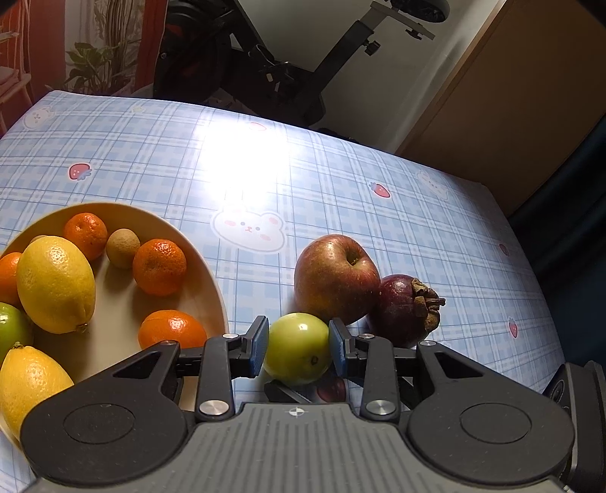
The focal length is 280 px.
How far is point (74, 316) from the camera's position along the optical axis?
0.121 metres

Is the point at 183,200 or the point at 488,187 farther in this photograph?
the point at 488,187

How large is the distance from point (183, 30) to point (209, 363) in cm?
110.3

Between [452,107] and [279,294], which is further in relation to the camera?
[452,107]

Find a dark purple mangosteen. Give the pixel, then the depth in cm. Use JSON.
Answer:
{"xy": [405, 309], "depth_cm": 19.0}

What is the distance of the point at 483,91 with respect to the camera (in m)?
0.385

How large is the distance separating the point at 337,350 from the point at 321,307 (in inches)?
2.49

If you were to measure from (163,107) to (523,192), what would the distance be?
72.9 centimetres

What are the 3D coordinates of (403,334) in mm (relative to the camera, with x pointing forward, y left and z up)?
(193, -77, -56)

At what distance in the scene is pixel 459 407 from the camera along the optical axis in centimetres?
5.5

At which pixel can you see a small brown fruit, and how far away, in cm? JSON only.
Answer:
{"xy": [123, 248], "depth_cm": 16.6}

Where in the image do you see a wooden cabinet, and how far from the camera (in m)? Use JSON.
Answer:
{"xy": [511, 106], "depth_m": 0.378}

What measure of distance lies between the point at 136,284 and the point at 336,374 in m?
0.160

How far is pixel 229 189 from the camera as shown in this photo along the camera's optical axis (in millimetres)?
261

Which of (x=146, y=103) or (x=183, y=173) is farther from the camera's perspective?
(x=146, y=103)

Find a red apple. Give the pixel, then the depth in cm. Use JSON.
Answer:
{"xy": [335, 278], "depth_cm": 17.9}

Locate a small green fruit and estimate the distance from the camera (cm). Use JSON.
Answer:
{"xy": [297, 350], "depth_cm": 14.5}

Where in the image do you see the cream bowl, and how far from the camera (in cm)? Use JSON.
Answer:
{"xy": [206, 282], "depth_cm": 17.8}

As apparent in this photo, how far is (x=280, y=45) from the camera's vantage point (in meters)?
0.934

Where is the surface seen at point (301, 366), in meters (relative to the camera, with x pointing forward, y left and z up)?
(0.144, -0.002, -0.058)

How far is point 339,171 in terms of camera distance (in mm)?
337

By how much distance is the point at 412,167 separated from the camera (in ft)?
1.393

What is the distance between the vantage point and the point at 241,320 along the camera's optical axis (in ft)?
0.652
